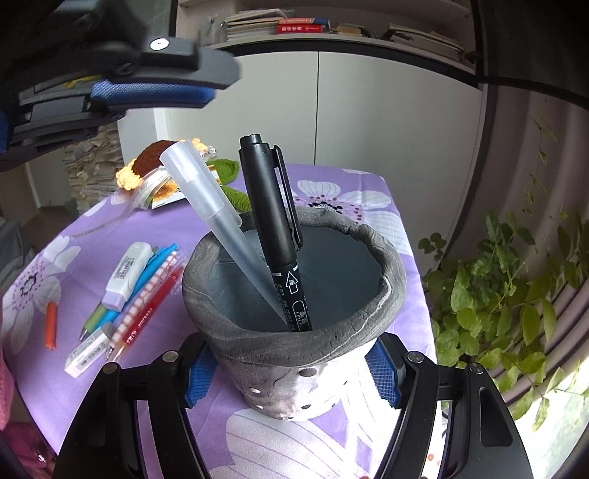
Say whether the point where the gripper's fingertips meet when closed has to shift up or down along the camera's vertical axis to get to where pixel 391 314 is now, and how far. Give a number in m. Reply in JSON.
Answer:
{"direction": "up", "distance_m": 0.017}

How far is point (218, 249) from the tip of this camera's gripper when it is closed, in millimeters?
62

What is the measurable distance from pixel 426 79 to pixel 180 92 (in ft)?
2.286

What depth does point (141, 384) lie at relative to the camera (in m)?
0.062

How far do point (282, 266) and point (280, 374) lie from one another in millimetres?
37

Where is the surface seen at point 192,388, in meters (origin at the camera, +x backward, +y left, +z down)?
(-0.066, 0.036, 0.049)

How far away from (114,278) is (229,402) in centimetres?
14.7

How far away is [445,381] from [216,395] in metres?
0.126

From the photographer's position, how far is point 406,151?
580 mm

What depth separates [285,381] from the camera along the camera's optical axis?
0.066 metres

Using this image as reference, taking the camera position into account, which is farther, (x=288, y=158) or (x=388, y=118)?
(x=288, y=158)

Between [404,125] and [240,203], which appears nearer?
[240,203]

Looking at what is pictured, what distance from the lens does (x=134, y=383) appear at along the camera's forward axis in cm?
6.1

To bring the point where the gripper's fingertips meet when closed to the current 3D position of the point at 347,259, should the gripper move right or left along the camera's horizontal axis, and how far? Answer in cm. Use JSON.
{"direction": "right", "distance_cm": 2.3}

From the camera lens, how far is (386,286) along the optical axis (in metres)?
0.069

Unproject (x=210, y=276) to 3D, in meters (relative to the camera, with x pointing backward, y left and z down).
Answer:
(-0.089, 0.034, 0.010)

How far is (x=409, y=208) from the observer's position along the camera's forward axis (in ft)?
2.263

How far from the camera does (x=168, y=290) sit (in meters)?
0.182

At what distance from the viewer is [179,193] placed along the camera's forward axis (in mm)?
297

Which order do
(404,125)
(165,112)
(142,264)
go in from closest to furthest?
(142,264) < (404,125) < (165,112)

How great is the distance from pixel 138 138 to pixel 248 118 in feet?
1.446

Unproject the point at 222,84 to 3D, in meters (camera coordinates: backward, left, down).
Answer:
(-0.080, 0.032, -0.077)

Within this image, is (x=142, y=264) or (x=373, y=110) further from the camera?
(x=373, y=110)

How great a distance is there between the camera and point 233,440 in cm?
9.5

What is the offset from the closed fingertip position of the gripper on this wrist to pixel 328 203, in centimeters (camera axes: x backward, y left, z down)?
(-19.5, -5.2, -10.8)

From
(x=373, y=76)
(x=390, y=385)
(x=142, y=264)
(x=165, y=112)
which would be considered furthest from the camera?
(x=165, y=112)

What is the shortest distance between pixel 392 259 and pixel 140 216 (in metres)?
0.360
